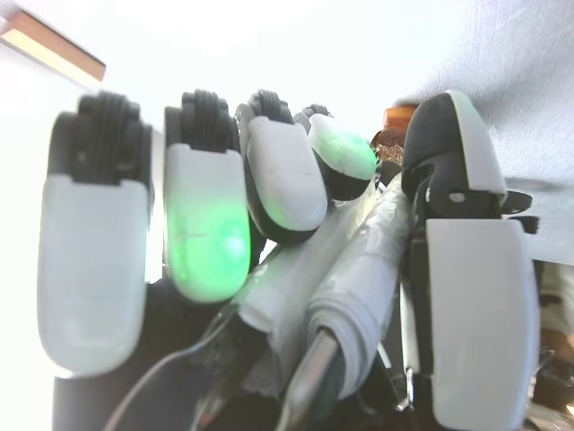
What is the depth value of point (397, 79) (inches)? 6.3
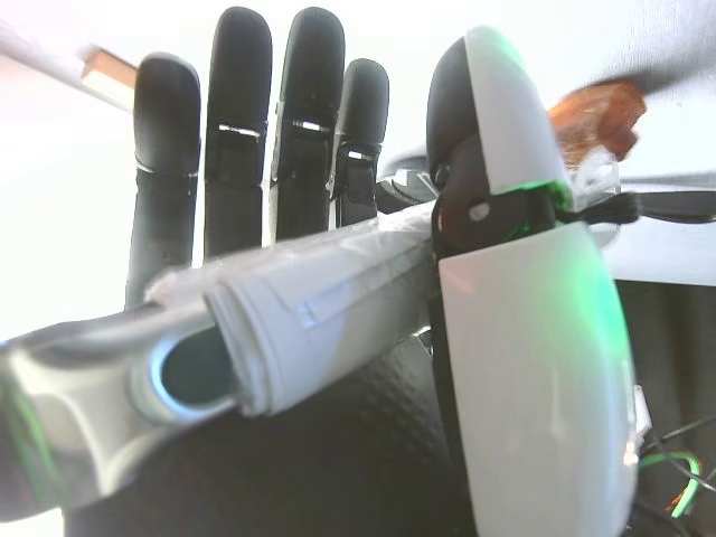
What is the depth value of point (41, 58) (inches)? 8.9
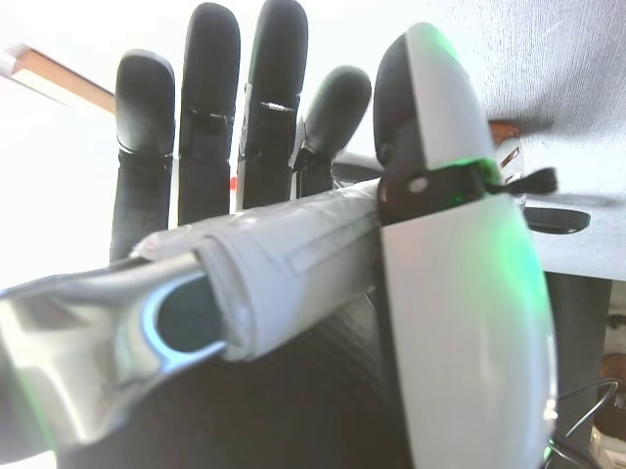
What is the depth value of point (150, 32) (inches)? 6.2
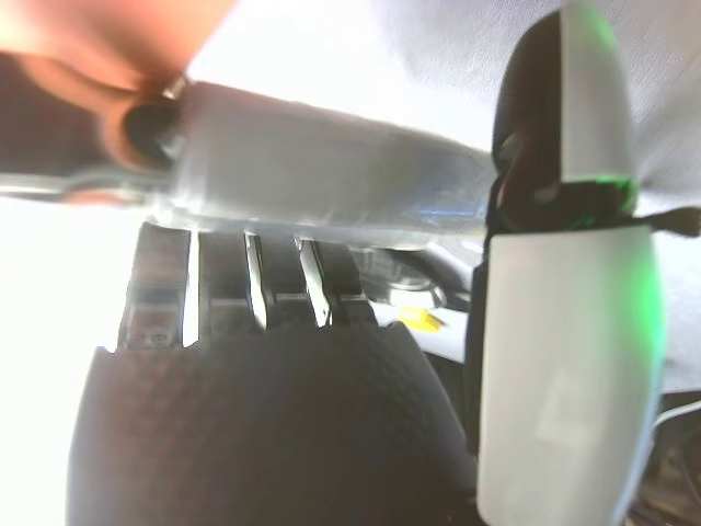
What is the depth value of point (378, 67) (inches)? 6.4
